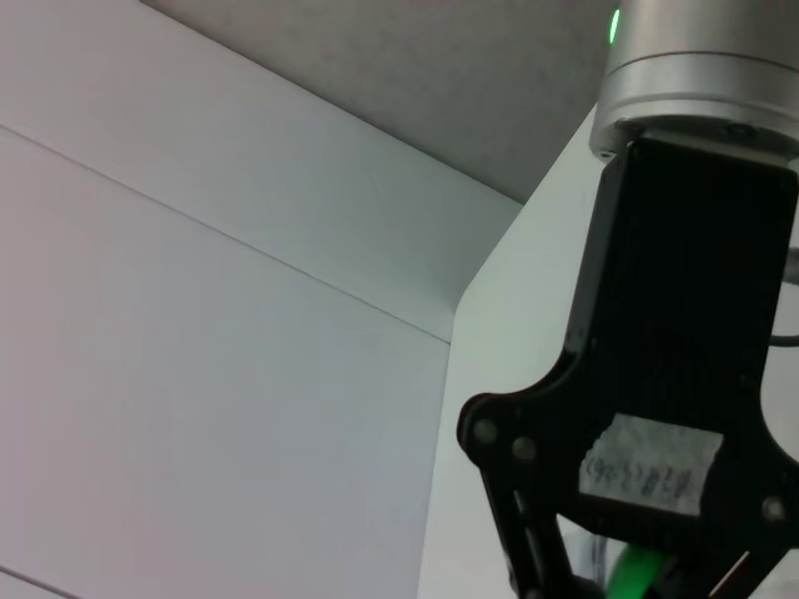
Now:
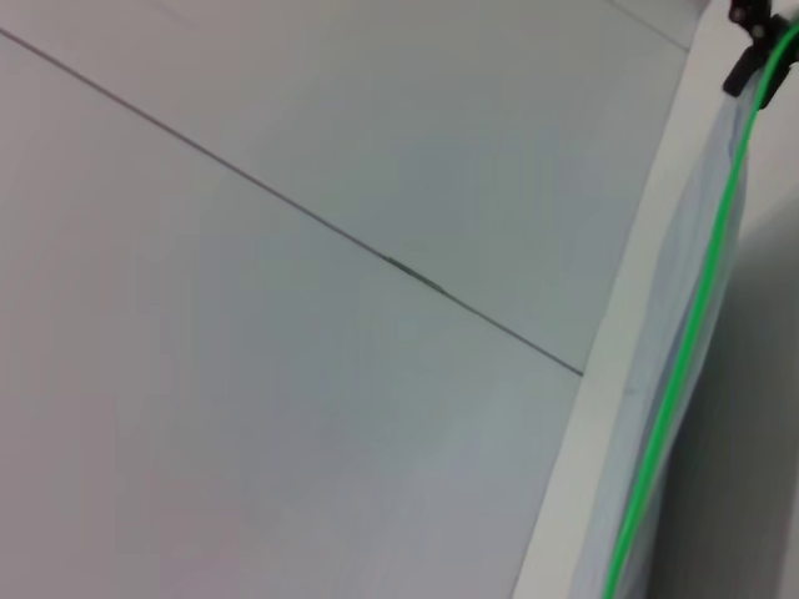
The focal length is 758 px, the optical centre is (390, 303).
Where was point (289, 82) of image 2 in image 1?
[42, 443]
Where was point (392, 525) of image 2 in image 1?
out of view
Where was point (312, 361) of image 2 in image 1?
out of view
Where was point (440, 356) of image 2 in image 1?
out of view
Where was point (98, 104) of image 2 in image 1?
out of view
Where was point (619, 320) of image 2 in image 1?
out of view
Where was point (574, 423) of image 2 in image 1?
out of view
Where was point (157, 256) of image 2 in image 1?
out of view
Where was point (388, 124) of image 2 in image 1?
[163, 470]
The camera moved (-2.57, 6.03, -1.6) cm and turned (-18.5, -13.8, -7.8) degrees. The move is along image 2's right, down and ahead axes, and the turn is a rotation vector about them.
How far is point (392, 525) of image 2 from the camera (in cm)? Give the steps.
Match in image 1: out of view, so can't triangulate
Depth by eye ≈ 45.5 cm
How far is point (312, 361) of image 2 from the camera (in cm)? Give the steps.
Match in image 1: out of view, so can't triangulate
Depth by eye ≈ 48.1 cm
